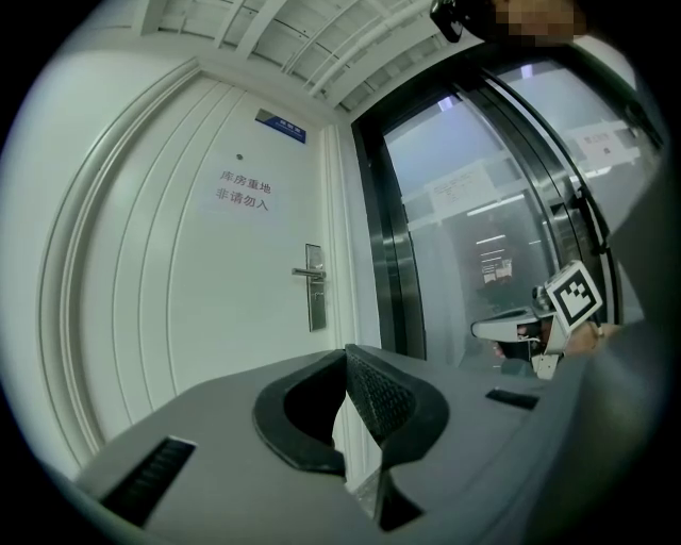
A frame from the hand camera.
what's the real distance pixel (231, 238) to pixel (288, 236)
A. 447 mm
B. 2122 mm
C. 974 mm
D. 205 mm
D
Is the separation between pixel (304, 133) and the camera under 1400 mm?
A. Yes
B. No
A
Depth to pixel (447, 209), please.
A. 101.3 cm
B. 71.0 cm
B
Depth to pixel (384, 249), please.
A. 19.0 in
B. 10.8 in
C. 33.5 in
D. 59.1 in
C
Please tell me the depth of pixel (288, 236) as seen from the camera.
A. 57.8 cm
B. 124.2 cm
A
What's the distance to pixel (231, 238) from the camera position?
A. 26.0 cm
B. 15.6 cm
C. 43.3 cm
C
